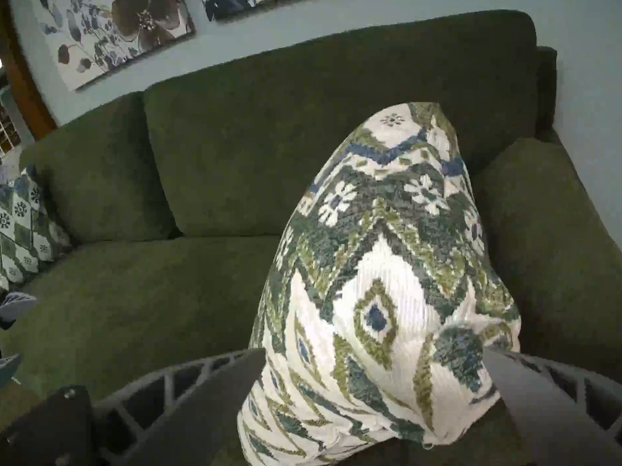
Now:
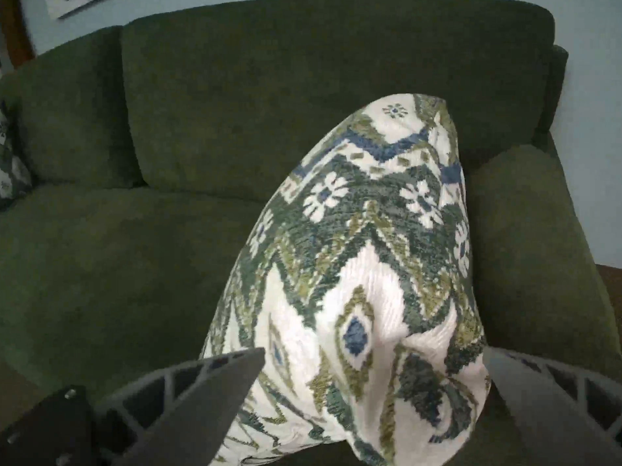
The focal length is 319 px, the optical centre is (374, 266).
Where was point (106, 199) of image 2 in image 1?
[146, 250]
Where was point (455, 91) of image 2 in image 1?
[451, 100]
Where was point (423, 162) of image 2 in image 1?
[424, 159]
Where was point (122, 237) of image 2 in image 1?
[164, 281]
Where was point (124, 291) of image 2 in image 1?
[169, 328]
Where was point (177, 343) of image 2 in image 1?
hidden
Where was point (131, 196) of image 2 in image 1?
[169, 245]
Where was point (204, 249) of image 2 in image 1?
[240, 283]
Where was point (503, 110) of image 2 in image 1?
[501, 112]
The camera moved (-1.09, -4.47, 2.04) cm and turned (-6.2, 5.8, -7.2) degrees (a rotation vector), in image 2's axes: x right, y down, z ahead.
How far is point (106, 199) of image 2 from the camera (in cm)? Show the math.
Same point in image 1: (146, 250)
Lens distortion: too large to triangulate
Depth ≈ 81.3 cm
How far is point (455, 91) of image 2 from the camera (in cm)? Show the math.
Same point in image 1: (451, 100)
Lens distortion: too large to triangulate
Depth ≈ 54.8 cm
